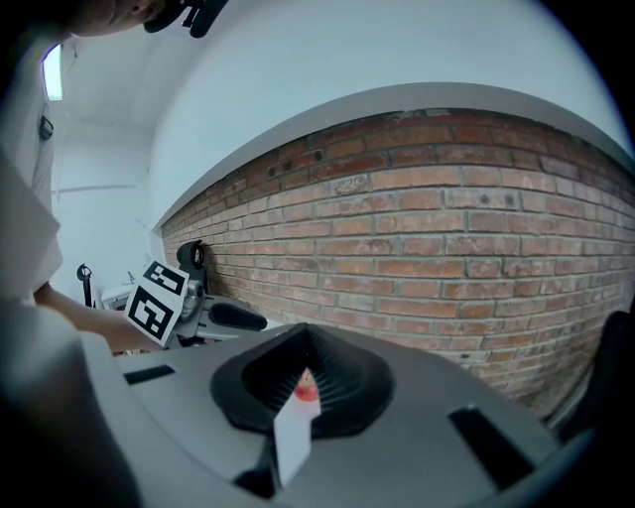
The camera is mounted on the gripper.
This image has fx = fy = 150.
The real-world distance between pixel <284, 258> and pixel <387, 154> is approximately 46.0 centimeters.
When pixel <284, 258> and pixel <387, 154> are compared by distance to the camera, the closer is pixel <387, 154>.
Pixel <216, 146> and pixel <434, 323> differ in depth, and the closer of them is pixel <434, 323>.
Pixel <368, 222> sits 38.6 centimeters from the camera.
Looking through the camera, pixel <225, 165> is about 46.7 centimeters away.
